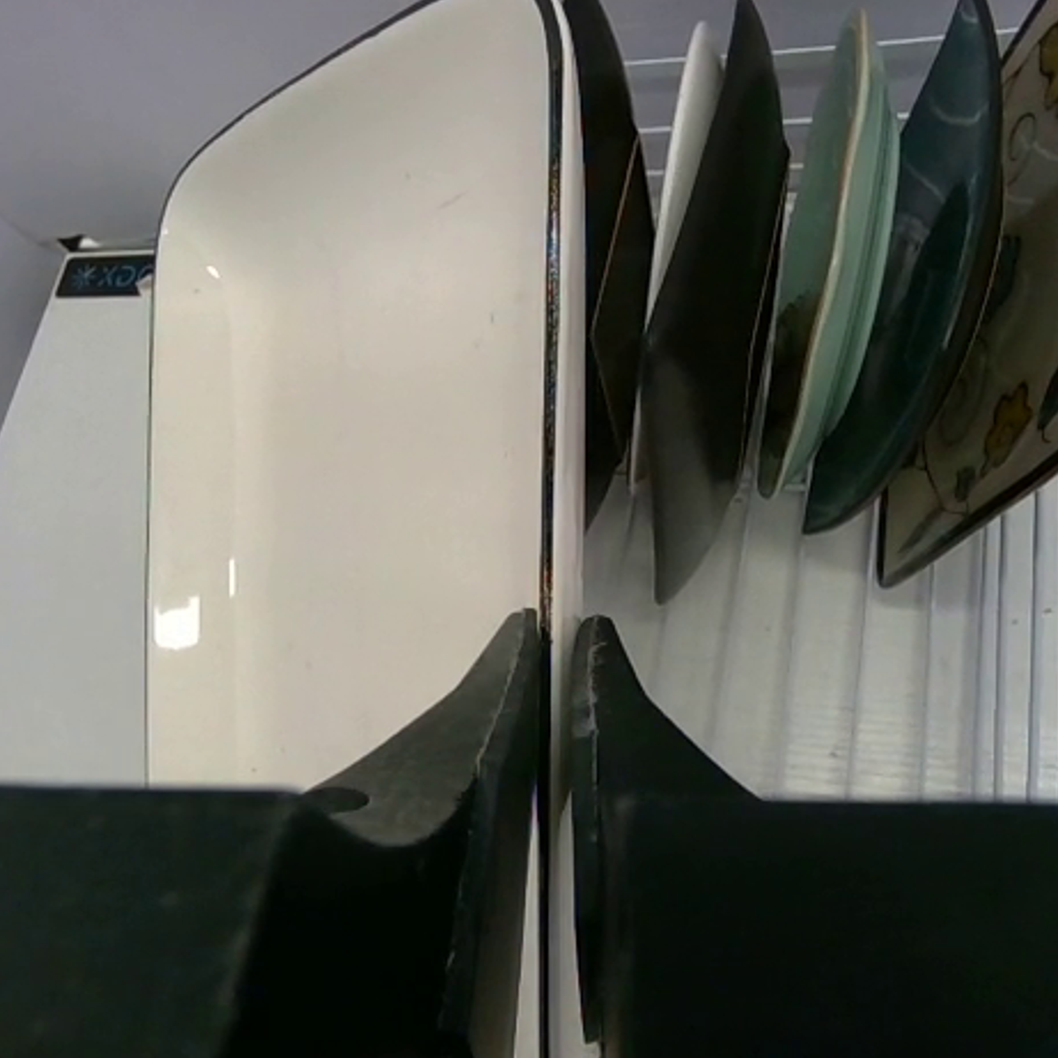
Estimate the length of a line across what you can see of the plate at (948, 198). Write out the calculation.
Real size ≈ 17.2 cm
Edge pixels: (866, 506), (993, 27)
Size in pixels = sqrt((993 - 866)^2 + (506 - 27)^2) = 496 px
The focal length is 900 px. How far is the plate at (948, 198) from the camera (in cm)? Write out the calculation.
Depth = focal length * real size / size in pixels = 900 * 17.2 / 496 = 31.2 cm
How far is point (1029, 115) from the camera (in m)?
0.361
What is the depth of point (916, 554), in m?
0.373
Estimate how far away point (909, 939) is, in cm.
3.2
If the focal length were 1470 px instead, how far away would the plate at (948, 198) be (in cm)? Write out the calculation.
Depth = focal length * real size / size in pixels = 1470 * 17.2 / 496 = 51.0 cm
